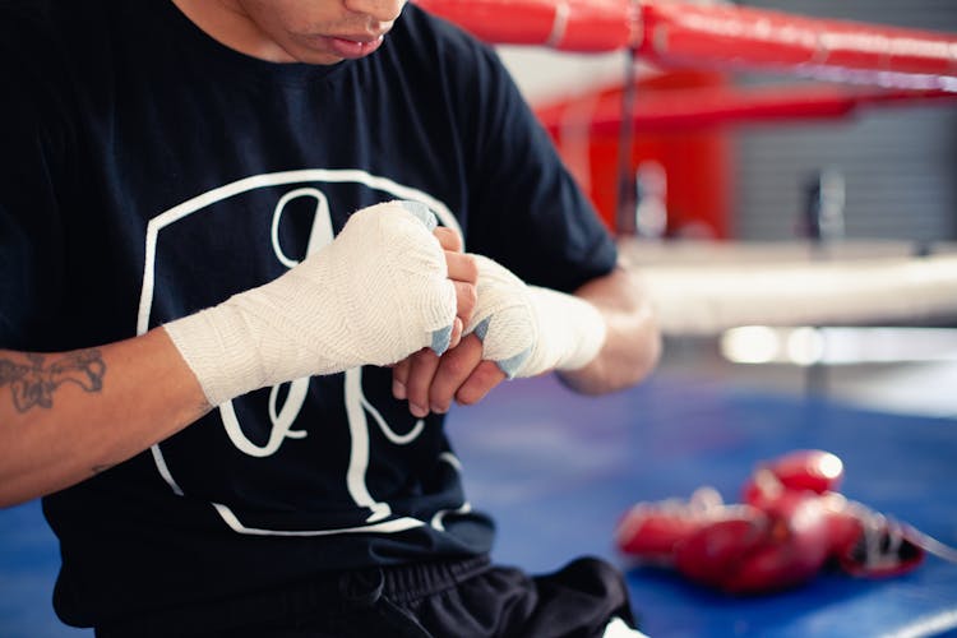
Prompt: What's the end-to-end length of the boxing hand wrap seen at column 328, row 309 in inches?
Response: 7.5

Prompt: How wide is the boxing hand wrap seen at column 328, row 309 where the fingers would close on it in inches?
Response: 3.2

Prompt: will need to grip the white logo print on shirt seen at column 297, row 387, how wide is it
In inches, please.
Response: 11.0

